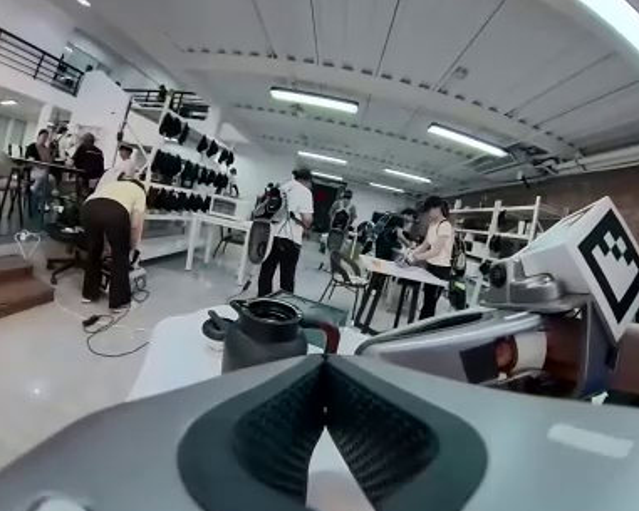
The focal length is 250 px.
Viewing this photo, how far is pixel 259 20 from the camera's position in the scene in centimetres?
184.4

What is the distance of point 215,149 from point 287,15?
6.759 feet

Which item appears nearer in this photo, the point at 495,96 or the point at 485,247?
the point at 495,96

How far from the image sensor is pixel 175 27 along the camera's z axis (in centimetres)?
193.2

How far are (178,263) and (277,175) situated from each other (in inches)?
104.66

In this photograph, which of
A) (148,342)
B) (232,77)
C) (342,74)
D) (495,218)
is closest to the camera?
(148,342)

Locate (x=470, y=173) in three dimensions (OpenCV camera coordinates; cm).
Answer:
(267.8, -142.1, 394.1)

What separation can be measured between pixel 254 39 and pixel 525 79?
2865mm

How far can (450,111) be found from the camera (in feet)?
8.539

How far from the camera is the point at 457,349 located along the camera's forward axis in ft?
0.411

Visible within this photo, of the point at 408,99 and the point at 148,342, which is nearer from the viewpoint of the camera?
the point at 148,342

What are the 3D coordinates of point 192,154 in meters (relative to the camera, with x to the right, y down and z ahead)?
(-1.701, -1.315, 2.998)

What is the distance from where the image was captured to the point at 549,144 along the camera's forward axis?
8.326ft

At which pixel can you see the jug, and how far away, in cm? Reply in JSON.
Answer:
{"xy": [265, 329], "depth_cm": 34.3}

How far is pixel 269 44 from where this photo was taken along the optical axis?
7.285ft

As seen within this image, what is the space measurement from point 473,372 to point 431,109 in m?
3.361

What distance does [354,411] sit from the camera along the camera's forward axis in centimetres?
8.7

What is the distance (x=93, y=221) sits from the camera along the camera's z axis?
4.748ft
